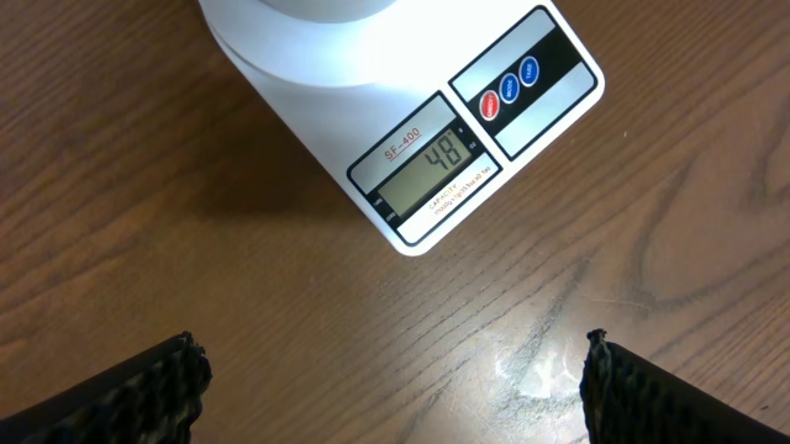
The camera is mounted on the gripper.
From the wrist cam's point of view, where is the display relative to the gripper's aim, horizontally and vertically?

Right by 1.0 in, then up by 0.4 in.

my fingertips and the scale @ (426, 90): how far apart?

6.2 in.

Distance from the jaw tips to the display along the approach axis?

5.5 in.

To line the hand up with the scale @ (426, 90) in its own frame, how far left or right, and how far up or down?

Right by 0.6 in, then up by 1.6 in.

